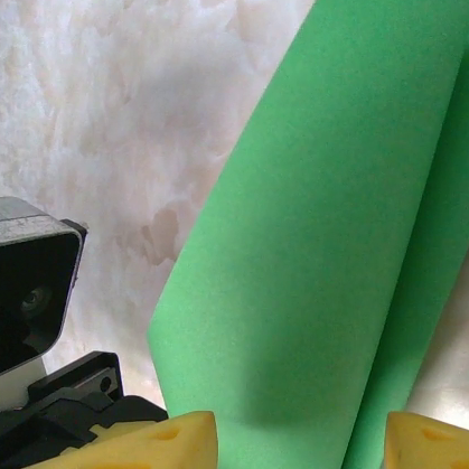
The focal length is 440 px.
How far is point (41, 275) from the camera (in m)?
0.120
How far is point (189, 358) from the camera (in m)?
0.101
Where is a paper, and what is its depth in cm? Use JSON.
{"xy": [282, 297], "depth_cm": 9.2}
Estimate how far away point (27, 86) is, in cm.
37.0
